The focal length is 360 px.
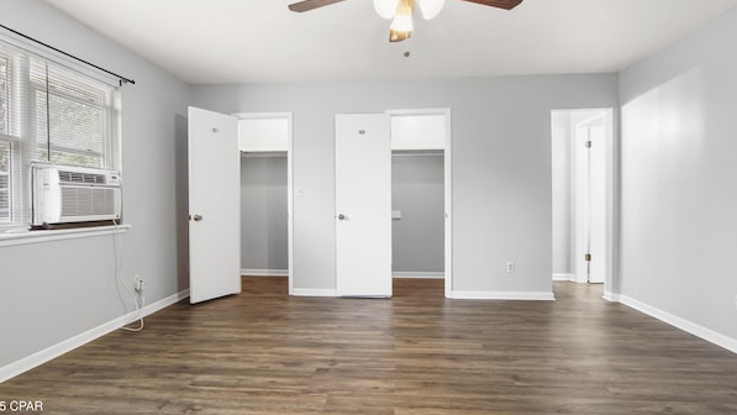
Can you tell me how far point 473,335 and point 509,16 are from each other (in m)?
2.47

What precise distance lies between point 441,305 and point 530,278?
1099 mm

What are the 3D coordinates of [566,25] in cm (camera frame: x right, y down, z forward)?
(155, -143, 283)

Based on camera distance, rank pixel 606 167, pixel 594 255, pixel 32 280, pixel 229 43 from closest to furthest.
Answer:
pixel 32 280
pixel 229 43
pixel 606 167
pixel 594 255

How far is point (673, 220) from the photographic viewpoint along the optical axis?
3174mm

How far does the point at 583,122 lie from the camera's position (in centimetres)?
471

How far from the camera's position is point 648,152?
3464 millimetres

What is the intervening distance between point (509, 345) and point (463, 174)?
6.41ft

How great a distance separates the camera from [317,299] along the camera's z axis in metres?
4.04

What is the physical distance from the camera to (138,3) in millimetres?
2463

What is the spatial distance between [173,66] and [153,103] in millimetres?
445

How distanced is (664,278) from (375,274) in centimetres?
273

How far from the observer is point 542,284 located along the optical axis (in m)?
4.02

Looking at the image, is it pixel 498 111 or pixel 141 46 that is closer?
pixel 141 46

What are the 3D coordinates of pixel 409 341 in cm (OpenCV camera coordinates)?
(31, 103, 278)

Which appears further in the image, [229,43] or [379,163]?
[379,163]

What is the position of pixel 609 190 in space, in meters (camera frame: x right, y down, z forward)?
(2.64, -0.19, 4.00)

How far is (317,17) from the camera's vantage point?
2.69 m

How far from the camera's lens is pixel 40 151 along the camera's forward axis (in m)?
2.43

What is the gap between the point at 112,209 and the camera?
2.96 metres

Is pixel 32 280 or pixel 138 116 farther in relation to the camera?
pixel 138 116

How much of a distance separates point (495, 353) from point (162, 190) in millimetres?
3442

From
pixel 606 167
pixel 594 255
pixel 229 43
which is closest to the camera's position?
pixel 229 43
